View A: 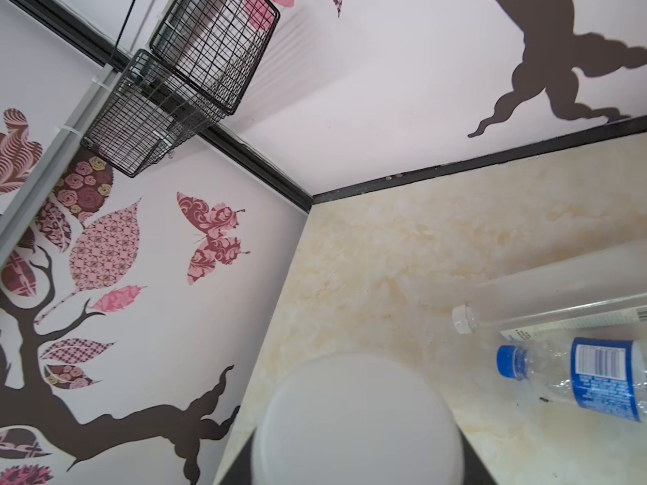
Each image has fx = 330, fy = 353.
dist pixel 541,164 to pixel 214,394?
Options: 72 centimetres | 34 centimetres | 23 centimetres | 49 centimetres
72 centimetres
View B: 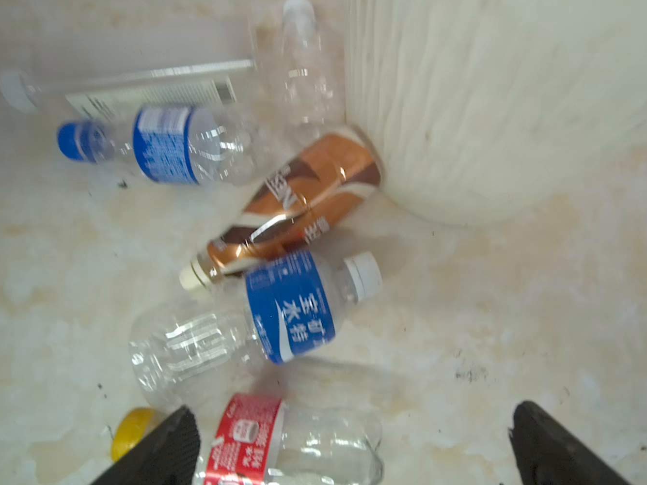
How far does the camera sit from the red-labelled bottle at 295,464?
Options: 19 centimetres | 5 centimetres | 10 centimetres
19 centimetres
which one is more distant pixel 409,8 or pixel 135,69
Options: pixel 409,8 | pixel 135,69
pixel 135,69
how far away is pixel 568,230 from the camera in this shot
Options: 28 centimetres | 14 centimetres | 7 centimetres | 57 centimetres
28 centimetres
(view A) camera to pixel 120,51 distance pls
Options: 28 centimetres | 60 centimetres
60 centimetres
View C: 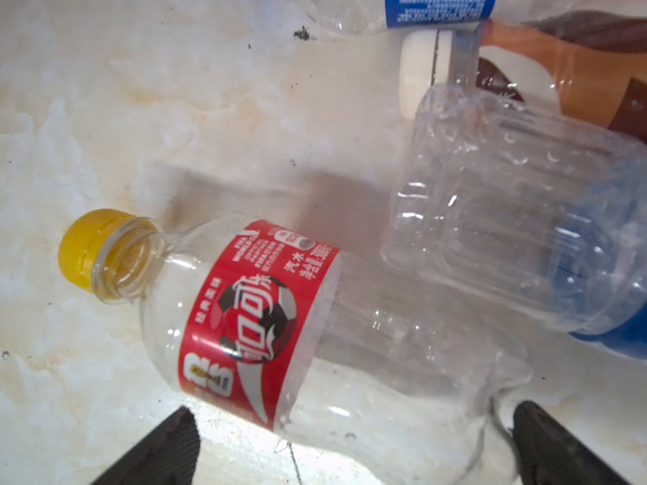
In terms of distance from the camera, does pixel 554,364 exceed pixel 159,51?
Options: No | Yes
No
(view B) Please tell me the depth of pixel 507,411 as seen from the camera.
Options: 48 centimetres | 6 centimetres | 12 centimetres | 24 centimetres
24 centimetres
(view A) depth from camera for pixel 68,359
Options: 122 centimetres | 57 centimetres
57 centimetres
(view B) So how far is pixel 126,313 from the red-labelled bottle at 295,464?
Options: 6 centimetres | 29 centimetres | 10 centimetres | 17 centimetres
17 centimetres
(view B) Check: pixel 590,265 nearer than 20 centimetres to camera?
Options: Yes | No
No
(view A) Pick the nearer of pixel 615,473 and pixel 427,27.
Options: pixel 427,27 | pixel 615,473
pixel 615,473
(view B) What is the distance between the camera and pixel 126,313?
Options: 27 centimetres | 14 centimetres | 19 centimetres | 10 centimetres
27 centimetres
